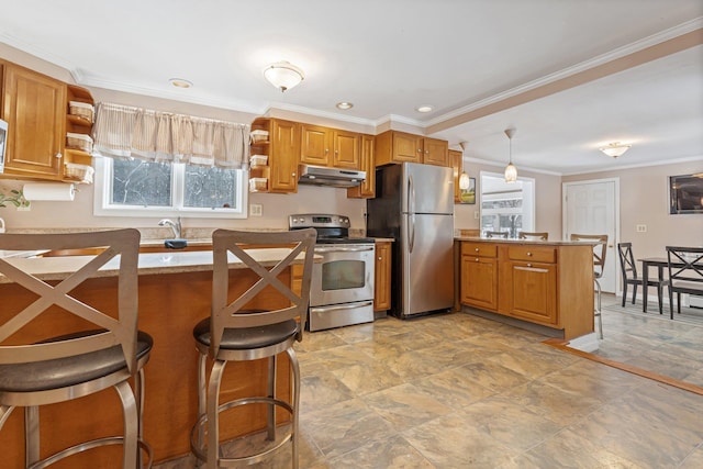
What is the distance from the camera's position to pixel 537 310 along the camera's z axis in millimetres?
3229

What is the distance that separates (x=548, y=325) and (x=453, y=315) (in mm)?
1077

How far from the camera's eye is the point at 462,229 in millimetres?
5395

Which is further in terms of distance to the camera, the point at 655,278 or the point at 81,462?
the point at 655,278

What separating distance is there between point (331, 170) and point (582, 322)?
2.93m

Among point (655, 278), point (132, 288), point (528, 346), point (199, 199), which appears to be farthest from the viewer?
point (655, 278)

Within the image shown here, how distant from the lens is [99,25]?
7.41 feet

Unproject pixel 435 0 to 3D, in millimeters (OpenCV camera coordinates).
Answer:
(491, -1367, 1953)

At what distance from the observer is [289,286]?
1687 millimetres

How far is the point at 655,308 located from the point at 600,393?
398cm

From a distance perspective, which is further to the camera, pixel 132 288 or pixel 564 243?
pixel 564 243

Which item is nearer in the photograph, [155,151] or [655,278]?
[155,151]

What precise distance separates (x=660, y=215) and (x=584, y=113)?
3.46m

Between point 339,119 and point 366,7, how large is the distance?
196 centimetres

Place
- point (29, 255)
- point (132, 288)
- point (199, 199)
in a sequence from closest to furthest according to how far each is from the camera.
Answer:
1. point (132, 288)
2. point (29, 255)
3. point (199, 199)

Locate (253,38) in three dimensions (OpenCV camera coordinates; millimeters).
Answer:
(-698, -1388, 2373)

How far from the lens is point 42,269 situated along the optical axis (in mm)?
1056

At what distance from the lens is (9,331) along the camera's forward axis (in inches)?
33.3

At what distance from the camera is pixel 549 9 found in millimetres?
2002

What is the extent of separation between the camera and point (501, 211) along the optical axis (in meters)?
6.70

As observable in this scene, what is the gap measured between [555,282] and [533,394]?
54.1 inches

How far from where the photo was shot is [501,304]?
142 inches

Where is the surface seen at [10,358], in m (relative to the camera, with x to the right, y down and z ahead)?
(-0.87, 0.32, 0.85)
